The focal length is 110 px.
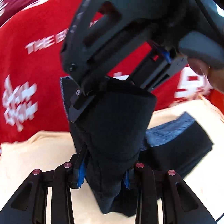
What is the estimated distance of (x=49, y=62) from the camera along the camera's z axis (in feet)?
0.840

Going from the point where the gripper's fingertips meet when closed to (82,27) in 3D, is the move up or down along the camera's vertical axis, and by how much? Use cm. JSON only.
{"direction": "up", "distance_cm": 8.0}

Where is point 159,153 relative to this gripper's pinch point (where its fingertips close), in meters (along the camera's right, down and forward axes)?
(0.128, 0.057, 0.101)

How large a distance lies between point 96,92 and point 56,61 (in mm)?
279

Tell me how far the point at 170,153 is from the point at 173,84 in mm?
233

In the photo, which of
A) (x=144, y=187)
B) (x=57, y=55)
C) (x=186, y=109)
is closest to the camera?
(x=144, y=187)

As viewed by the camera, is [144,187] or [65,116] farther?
[65,116]

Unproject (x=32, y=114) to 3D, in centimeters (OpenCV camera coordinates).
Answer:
(-27.1, 0.6, 29.2)

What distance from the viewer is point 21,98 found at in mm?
265

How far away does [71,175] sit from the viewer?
0.229 ft

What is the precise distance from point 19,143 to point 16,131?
2.75 inches

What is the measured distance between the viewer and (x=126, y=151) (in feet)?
0.257

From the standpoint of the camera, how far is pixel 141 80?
0.096 metres

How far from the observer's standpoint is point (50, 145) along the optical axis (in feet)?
1.077

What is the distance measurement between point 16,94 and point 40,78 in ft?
0.382

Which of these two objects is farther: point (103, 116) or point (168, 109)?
point (168, 109)

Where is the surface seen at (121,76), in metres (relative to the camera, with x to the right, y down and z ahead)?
(0.029, -0.103, 0.292)

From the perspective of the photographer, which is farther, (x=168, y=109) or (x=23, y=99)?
(x=168, y=109)

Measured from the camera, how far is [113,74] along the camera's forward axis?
0.291m

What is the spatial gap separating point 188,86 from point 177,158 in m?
0.285

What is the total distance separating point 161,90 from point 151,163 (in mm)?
230

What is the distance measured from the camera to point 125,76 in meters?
0.293

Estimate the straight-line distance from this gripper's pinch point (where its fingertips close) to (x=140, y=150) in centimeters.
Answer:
16.4

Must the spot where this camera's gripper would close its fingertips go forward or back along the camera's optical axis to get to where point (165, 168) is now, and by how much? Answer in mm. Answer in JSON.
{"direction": "forward", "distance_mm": 70}

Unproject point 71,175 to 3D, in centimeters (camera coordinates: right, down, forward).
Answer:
(-3.2, 5.1, 7.0)

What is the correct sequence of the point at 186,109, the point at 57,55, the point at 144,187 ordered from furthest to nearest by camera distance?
the point at 186,109
the point at 57,55
the point at 144,187

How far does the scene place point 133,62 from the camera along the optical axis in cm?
27.9
